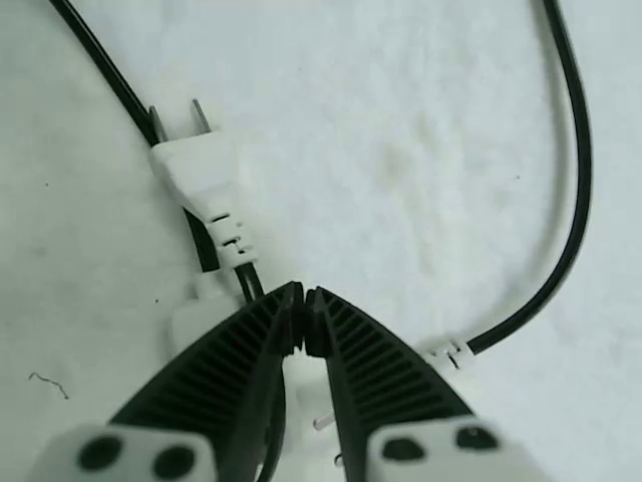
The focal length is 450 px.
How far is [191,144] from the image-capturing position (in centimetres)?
13.7

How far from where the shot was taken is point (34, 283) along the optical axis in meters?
0.15

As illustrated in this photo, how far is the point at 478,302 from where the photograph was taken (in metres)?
0.15

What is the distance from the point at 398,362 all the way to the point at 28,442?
136 millimetres

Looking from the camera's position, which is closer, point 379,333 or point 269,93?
point 379,333

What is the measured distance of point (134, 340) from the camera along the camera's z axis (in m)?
0.15

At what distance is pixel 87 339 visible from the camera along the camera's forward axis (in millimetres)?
152

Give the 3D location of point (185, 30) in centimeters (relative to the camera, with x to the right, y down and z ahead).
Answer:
(-4.2, -6.5, 14.7)

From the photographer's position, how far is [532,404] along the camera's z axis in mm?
160

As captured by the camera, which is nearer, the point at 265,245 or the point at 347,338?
the point at 347,338

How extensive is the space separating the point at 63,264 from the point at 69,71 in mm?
62

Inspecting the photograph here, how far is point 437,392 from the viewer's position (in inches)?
3.43

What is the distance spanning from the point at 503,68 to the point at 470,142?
26mm

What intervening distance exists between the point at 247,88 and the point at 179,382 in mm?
97

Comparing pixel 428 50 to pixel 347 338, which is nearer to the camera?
pixel 347 338

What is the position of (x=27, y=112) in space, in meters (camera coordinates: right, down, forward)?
(-0.093, -0.039, 0.148)

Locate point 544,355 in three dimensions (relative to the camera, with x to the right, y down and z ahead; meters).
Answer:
(0.079, 0.042, 0.158)

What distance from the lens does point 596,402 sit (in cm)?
16.0

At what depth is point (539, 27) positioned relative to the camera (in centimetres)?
14.9

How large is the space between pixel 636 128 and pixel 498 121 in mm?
46

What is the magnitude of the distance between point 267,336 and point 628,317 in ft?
0.42
